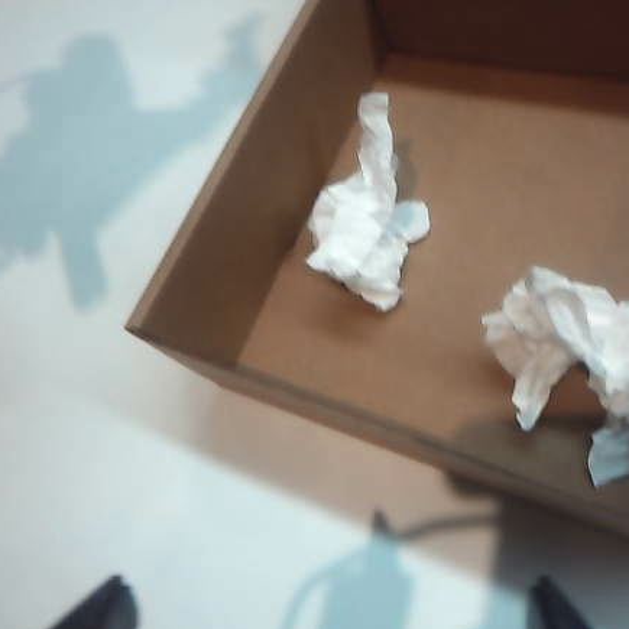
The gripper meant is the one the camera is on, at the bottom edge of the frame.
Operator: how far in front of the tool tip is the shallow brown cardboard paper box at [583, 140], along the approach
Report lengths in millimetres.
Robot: Roughly 218 millimetres.
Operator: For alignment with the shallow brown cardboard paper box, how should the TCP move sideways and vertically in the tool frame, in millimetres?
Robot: 83 millimetres right, 11 millimetres up.
